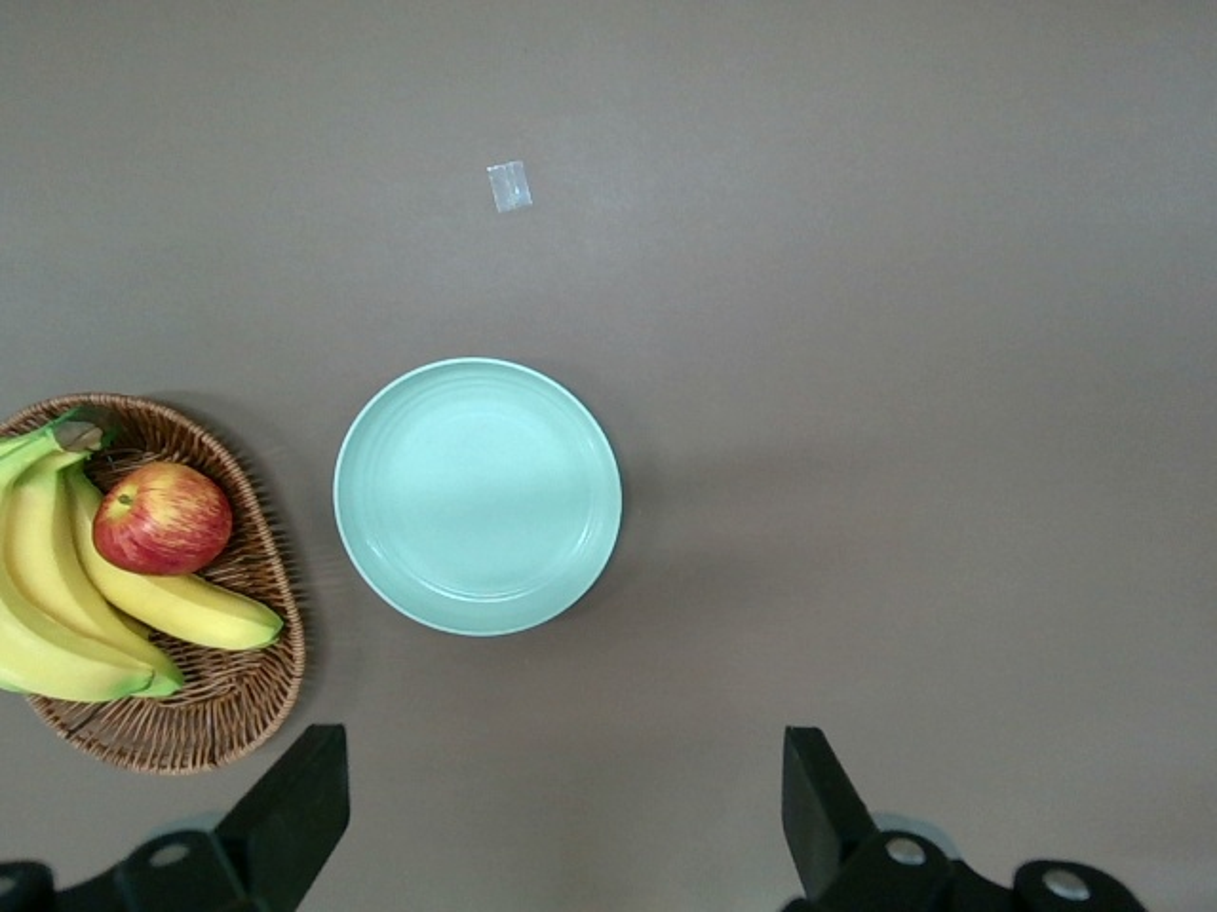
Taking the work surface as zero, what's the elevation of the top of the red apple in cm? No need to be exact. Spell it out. Eight centimetres.
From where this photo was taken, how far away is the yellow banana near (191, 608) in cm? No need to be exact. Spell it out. Forty-nine centimetres.
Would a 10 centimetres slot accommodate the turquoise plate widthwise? No.
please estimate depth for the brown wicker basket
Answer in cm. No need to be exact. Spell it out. Fifty-four centimetres.
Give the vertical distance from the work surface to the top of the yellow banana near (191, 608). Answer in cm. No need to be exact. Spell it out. Five centimetres.
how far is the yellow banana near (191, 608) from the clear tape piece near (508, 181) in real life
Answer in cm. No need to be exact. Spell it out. Thirty-six centimetres.
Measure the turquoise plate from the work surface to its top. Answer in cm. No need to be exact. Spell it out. Two centimetres.
